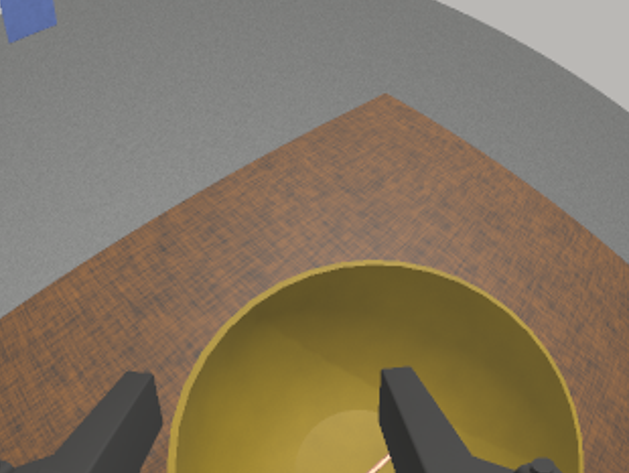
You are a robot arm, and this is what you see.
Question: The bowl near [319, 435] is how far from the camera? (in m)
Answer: 0.205 m

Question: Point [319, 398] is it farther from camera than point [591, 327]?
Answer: no

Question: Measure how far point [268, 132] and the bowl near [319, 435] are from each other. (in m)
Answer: 1.680 m

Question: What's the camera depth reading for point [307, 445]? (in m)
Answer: 0.200 m

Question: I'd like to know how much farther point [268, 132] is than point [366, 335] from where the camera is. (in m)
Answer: 1.545 m

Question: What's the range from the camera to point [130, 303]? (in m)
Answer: 0.240 m

